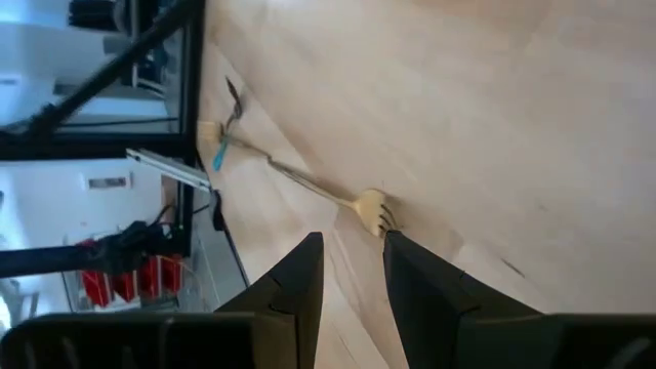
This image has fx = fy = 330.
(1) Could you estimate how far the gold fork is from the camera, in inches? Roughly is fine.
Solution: 7 inches
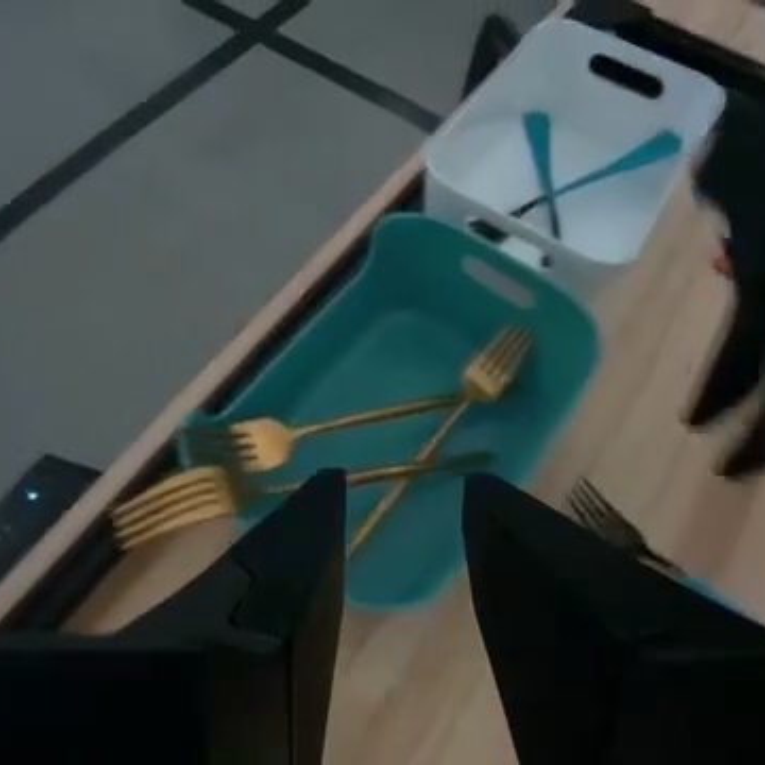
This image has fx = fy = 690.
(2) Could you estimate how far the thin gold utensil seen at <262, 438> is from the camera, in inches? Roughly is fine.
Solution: 14 inches
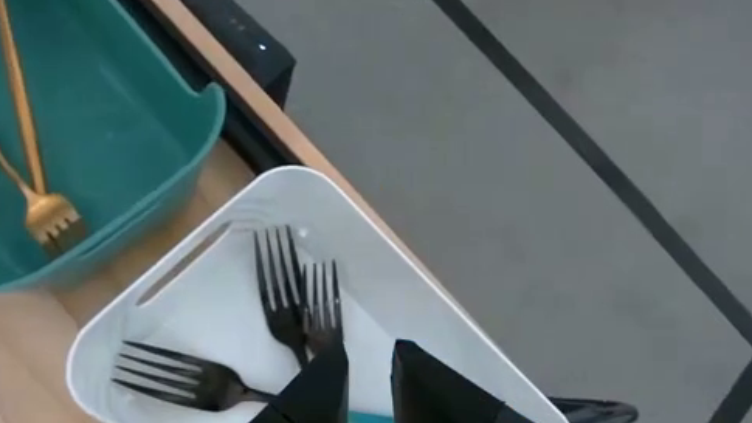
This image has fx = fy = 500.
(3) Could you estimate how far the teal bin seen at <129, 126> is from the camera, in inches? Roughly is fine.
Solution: 12 inches
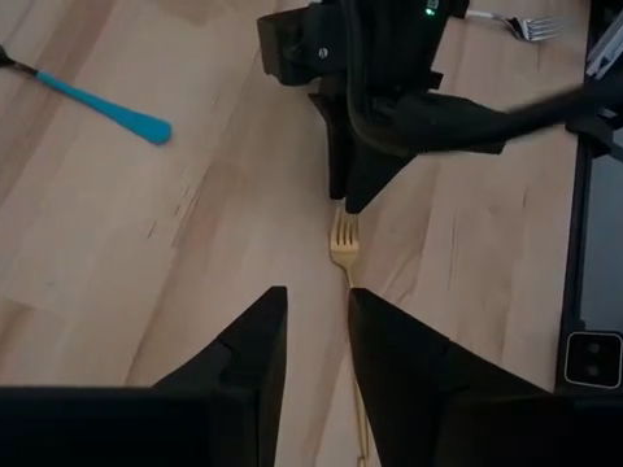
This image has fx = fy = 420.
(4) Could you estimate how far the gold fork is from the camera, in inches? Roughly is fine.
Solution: 13 inches
